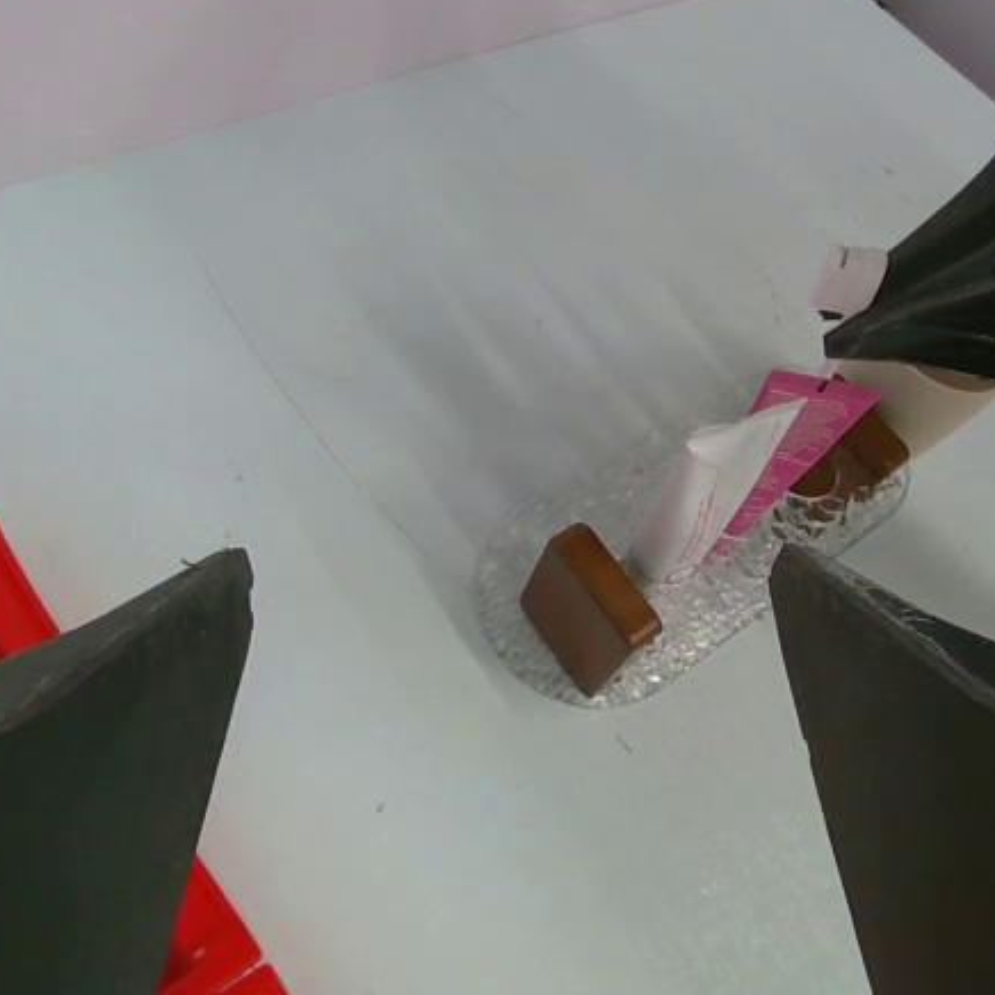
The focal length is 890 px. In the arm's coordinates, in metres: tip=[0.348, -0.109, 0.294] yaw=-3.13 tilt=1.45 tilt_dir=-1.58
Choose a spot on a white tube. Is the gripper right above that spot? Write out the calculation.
White tube: pixel (722, 464)
Spot straight below the gripper: (418, 842)
Error right in the picture: about 0.097 m
Error up in the picture: about 0.109 m
Picture right, in the arm's axes = (cos(yaw), sin(yaw)) = (cos(-3.13), sin(-3.13)) = (-1.000, -0.012)
Picture up, in the arm's axes = (-sin(yaw), cos(yaw)) = (0.012, -1.000)
Move = error right * picture right + error up * picture up = 0.097 * (-1.000, -0.012) + 0.109 * (0.012, -1.000) = (-0.096, -0.110) m
Target = tip + move = (0.348, -0.109) + (-0.096, -0.110) = (0.252, -0.219) m
Distance to move = sqrt((-0.096)^2 + (-0.110)^2) = 0.146 m
Lined up (within 0.02 m)? 0.146 >= 0.02, so no
